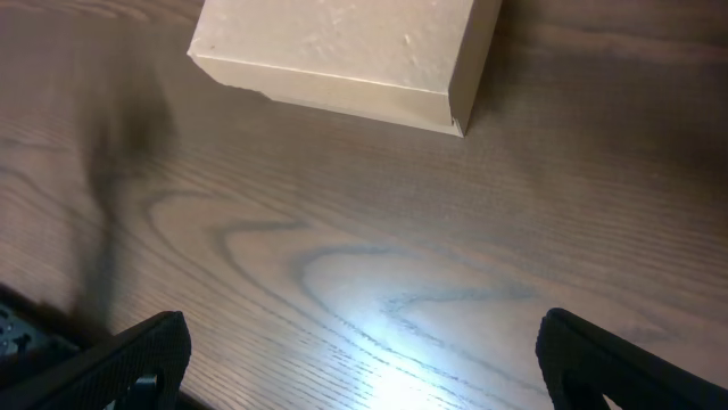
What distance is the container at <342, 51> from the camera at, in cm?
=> Approx. 22 cm
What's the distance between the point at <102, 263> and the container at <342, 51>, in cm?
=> Approx. 39 cm
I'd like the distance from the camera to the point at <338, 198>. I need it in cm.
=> Approx. 33 cm
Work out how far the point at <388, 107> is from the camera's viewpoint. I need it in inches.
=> Approx. 10 in
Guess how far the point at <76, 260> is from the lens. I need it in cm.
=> Approx. 45 cm
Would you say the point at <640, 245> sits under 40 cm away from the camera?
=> Yes
